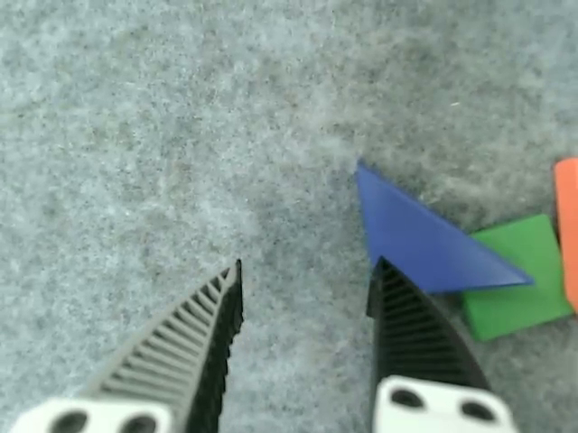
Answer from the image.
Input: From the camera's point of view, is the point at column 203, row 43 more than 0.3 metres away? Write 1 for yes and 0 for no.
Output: 0
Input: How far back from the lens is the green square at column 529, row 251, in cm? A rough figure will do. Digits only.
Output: 14
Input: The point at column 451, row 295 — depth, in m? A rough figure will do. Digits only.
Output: 0.15
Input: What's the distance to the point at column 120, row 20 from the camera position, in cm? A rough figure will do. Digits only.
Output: 16
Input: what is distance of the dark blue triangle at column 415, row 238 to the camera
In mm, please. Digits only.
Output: 136
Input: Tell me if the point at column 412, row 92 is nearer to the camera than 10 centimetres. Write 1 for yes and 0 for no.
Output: 0
